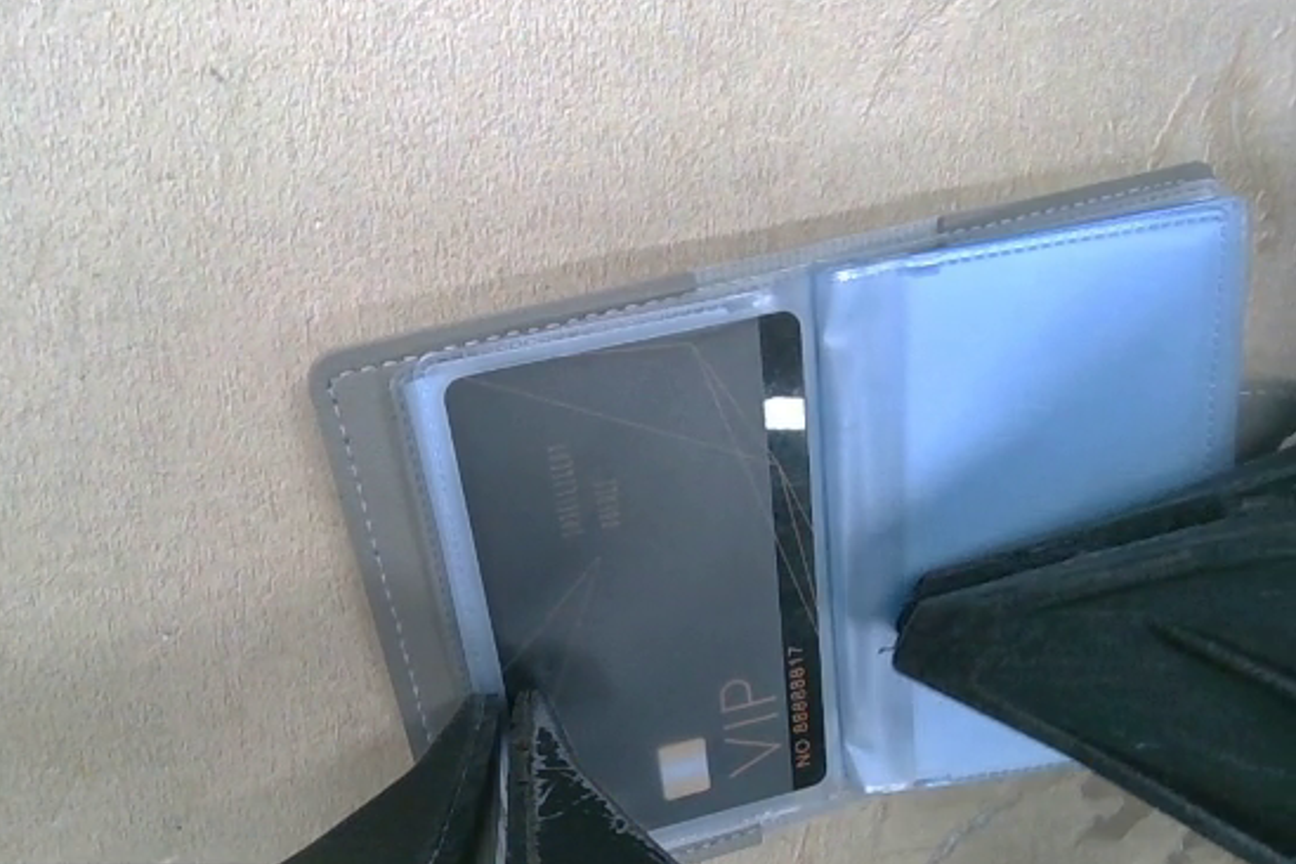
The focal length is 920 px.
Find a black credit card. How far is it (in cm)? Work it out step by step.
Pixel: (636, 501)
Edges: (489, 615), (813, 552)
Span in pixels = sqrt((813 - 489)^2 + (615 - 552)^2) = 330 px
Physical span ≈ 5.5 cm
Distance from the camera = focal length * physical span / span in pixels = 920 * 5.5 / 330 = 15.3 cm
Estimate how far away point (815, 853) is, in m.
0.181
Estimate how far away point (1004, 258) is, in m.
0.142
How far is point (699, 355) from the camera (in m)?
0.141
